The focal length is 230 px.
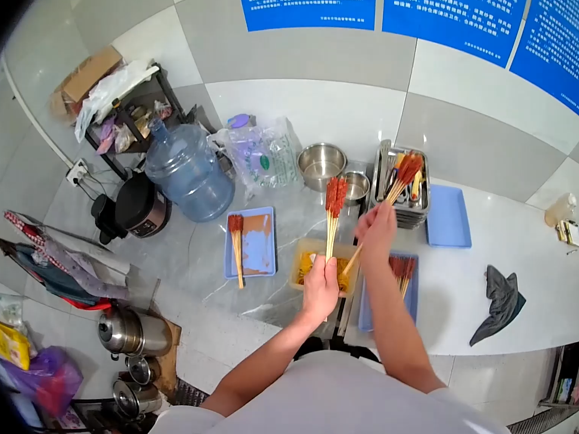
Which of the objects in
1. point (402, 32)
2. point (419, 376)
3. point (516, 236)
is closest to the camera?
point (419, 376)

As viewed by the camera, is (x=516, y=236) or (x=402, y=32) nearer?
(x=402, y=32)

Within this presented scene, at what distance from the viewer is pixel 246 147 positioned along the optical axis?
2.648 ft

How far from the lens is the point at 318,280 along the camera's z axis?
1.406 feet

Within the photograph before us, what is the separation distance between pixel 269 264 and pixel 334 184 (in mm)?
491

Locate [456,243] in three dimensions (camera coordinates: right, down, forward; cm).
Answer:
(62.6, 10.3, 71.2)

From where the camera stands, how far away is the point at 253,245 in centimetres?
89.7

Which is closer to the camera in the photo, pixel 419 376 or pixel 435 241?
pixel 419 376

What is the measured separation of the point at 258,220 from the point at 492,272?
3.206 feet

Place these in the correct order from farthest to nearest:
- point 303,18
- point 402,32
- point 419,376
point 303,18 → point 402,32 → point 419,376

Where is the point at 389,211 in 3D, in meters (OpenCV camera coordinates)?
(0.199, -0.012, 0.435)

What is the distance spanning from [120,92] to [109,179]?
0.820 meters

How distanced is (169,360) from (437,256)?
1.924 metres

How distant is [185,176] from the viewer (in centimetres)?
97.1

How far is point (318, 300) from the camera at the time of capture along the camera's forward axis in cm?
41.4

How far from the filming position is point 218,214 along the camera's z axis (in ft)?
3.396

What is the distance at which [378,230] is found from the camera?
1.360 ft

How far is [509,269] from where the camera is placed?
2.010 ft

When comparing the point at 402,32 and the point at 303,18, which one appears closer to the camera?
the point at 402,32

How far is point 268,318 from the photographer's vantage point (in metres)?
0.785

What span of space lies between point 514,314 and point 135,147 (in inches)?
71.34

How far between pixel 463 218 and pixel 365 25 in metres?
0.795

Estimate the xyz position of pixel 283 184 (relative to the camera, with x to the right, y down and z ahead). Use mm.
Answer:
(-25, -125, 888)
